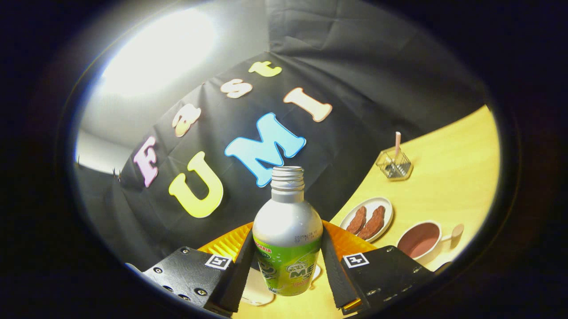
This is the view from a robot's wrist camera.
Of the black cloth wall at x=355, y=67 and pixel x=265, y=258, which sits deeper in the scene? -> That's the black cloth wall at x=355, y=67.
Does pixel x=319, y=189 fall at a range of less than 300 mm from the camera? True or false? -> false
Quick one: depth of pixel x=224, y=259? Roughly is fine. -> I'd estimate 65 mm.
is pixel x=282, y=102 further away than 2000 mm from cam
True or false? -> false
